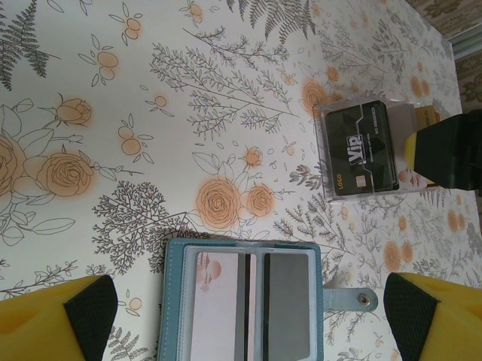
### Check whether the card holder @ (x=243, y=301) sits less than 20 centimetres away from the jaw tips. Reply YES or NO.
YES

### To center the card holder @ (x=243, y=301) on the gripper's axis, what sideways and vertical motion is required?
0.2 centimetres left, 10.3 centimetres down

